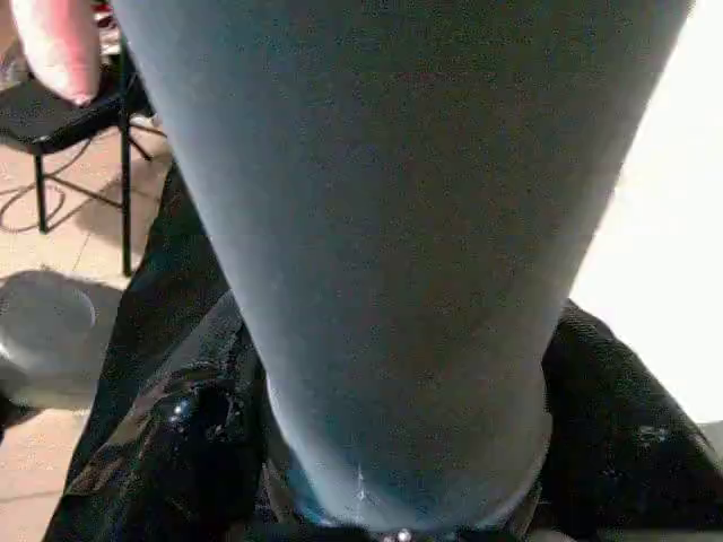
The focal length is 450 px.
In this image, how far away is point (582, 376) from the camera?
2.92 inches

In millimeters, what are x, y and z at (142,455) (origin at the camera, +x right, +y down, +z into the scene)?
(-30, 25, 60)

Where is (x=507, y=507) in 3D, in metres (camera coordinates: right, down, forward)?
(0.025, 0.040, 0.075)

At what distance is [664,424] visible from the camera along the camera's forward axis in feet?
0.216

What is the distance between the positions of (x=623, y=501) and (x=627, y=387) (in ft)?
0.055

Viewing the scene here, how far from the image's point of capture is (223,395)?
70 millimetres

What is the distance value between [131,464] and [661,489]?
7.4 cm

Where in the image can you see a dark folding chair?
[68, 125]

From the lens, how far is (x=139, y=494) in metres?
0.058

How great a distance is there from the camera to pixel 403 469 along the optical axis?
0.070 meters

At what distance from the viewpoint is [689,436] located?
0.064m

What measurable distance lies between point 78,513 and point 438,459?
0.162 ft

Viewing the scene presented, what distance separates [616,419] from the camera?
6.9 centimetres

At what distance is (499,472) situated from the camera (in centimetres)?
7.3
